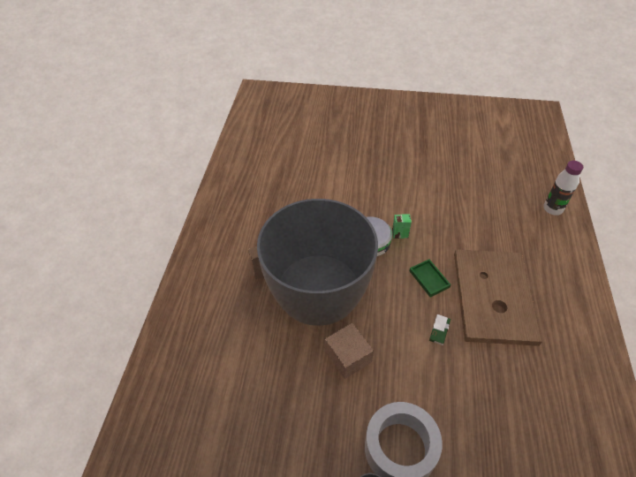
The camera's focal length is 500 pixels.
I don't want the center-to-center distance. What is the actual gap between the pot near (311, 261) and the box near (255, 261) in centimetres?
1.3cm
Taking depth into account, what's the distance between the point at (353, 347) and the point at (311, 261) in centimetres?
22.4cm
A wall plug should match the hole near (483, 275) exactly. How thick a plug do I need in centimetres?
1.7cm
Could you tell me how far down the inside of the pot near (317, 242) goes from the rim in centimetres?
13.9cm
